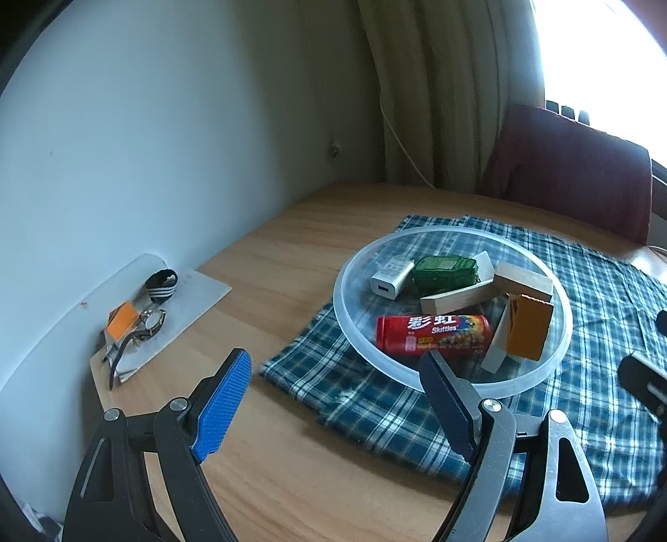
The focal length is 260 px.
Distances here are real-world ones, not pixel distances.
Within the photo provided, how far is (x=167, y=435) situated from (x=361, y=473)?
0.192m

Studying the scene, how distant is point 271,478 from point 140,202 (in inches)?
21.97

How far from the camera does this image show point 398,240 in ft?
1.203

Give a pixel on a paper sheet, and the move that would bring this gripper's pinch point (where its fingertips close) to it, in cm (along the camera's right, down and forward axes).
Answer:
(196, 300), offset (-25.1, 0.0, 29.2)

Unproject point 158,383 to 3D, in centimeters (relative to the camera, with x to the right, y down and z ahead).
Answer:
(-24.6, 14.4, 27.9)

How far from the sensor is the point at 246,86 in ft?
1.692

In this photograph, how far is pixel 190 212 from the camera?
528mm

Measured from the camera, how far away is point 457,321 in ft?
0.749

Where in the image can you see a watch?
(150, 323)

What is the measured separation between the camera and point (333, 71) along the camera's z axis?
26.00 inches

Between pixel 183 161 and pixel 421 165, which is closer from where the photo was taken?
pixel 183 161

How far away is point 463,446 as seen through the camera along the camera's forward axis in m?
0.061

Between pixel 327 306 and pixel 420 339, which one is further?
pixel 327 306

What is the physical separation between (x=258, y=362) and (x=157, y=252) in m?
0.398

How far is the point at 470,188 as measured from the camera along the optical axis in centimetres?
69.9

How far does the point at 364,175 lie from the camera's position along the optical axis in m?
0.902

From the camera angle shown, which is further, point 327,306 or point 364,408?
point 327,306

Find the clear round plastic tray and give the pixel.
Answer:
(558,346)

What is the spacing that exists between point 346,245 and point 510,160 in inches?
24.35

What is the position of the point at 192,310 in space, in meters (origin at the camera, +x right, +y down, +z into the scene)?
(-0.246, 0.051, 0.399)

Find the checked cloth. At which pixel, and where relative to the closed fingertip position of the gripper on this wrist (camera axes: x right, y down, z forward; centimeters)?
(375, 417), offset (3.9, 9.0, 8.0)
